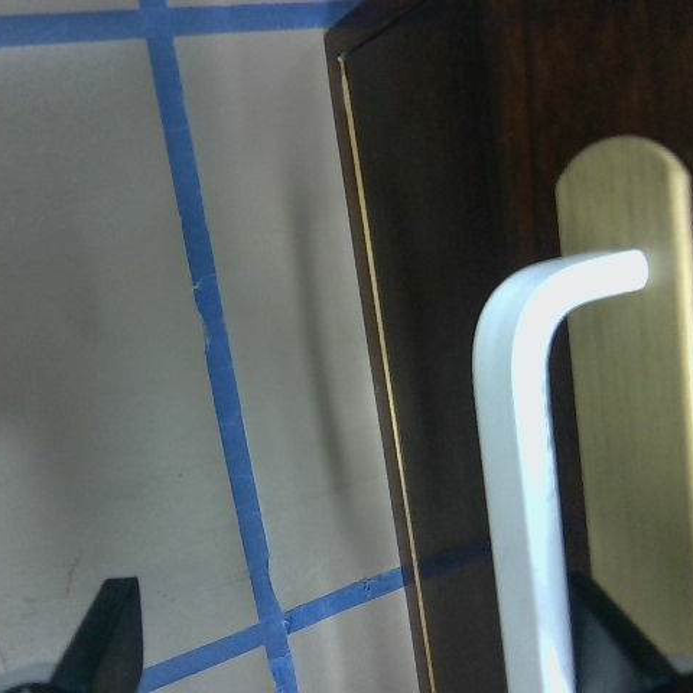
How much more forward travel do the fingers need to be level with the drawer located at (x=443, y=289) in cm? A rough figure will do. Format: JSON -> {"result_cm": 7}
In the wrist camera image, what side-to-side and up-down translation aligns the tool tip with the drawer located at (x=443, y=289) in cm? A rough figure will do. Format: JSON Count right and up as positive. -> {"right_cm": 4, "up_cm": 7}
